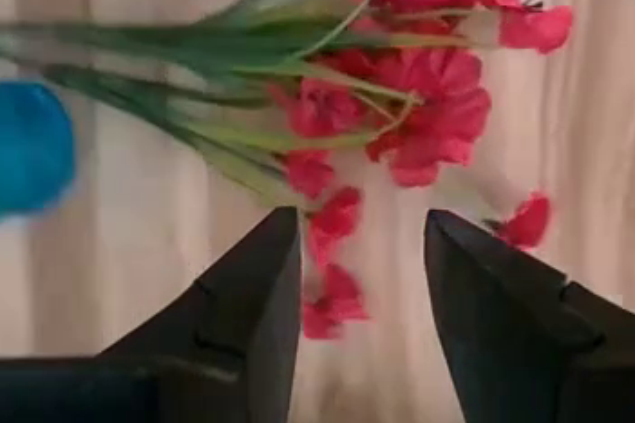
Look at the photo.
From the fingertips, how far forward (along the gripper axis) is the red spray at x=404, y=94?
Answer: 90 millimetres
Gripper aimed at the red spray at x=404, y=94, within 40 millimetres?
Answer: yes
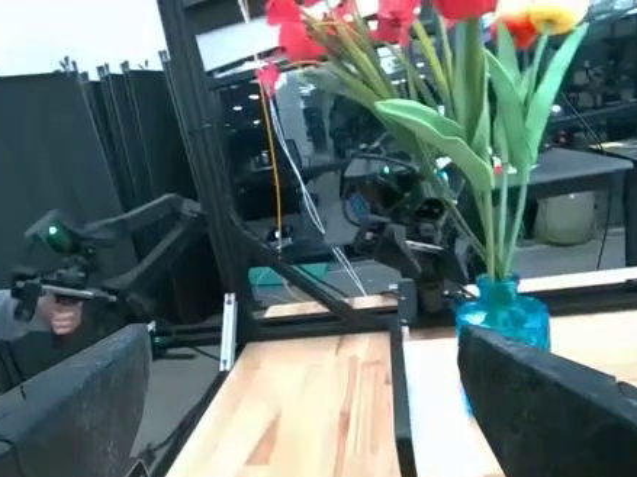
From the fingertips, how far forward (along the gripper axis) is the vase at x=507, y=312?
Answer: 203 millimetres
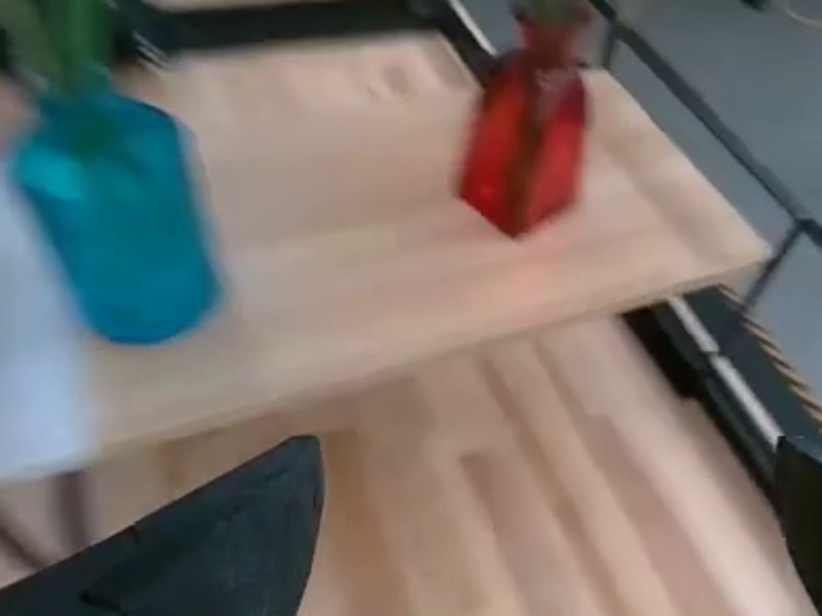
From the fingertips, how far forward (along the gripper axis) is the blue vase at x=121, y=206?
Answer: 153 millimetres
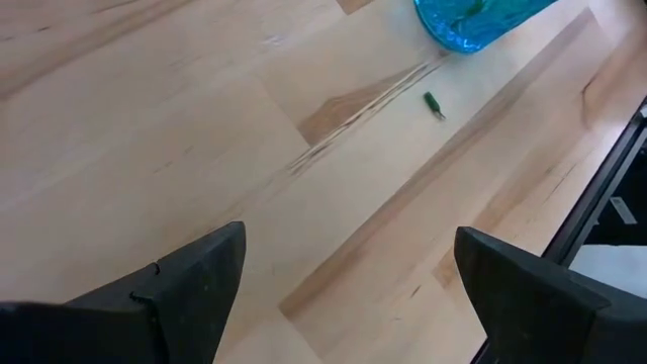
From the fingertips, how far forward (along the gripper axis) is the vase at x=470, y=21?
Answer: 105 millimetres
